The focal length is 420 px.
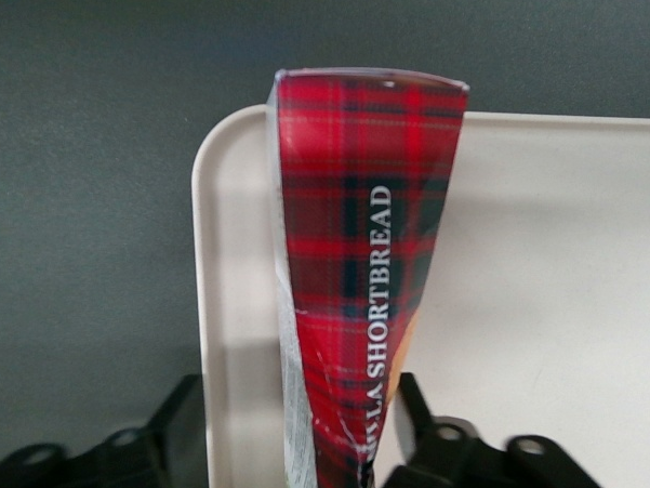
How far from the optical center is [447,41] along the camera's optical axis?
201 mm

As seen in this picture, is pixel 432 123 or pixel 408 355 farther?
pixel 408 355

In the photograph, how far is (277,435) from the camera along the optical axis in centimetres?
21.5

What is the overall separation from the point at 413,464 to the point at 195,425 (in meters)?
0.081

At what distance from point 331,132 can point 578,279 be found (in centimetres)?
21.3

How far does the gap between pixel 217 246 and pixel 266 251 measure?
2.3cm

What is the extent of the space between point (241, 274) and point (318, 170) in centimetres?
12.8

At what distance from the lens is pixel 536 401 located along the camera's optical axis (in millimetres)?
241

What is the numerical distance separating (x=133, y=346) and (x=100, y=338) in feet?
0.051

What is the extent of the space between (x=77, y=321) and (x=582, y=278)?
10.34 inches

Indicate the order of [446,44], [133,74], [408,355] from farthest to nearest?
[408,355] → [446,44] → [133,74]

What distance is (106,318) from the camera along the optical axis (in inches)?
7.67

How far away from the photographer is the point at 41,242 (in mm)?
185

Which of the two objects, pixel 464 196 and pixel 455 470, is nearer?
pixel 455 470

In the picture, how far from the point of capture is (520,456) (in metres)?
0.098

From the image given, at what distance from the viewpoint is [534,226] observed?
22.3 cm

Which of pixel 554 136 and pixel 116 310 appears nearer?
pixel 116 310

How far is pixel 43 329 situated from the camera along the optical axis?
0.626 ft

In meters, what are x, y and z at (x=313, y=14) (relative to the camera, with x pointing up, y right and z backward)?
(0.102, -0.005, -0.188)

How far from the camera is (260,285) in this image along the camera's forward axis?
201 millimetres

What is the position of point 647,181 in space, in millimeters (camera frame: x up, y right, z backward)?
(35, 179, -231)

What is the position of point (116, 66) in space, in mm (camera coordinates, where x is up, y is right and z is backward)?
(75, -88, -178)

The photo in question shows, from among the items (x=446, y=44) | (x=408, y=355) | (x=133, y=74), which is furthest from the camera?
(x=408, y=355)
